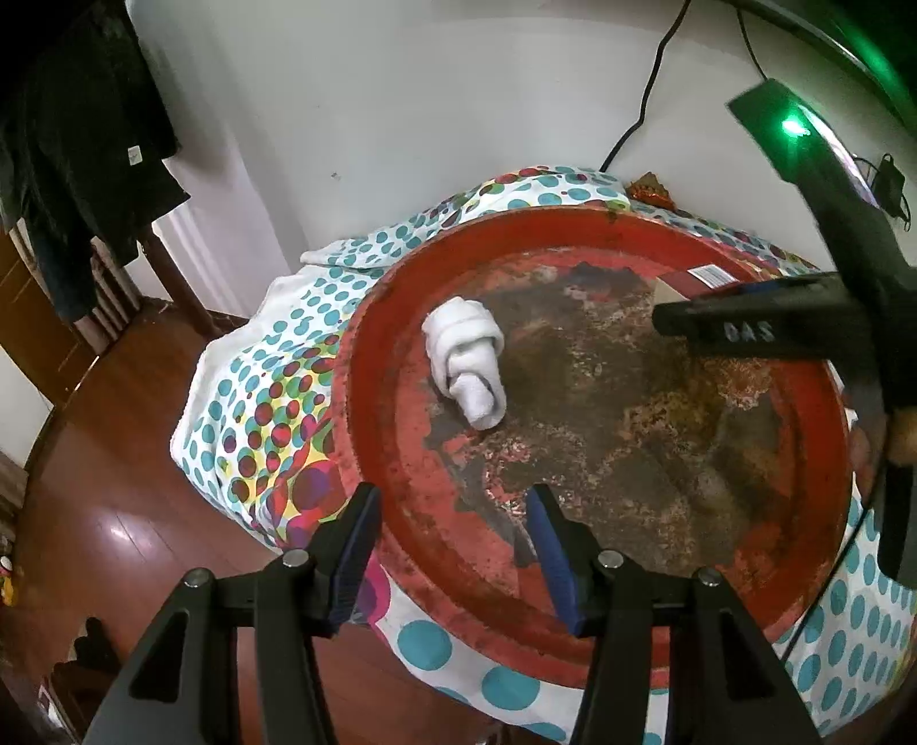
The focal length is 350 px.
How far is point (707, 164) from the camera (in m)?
0.27
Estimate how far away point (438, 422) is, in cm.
19.1
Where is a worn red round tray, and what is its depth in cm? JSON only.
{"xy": [565, 278], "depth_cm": 25.5}
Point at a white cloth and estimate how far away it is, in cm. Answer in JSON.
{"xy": [463, 332], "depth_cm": 16.6}
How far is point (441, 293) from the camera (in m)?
0.25
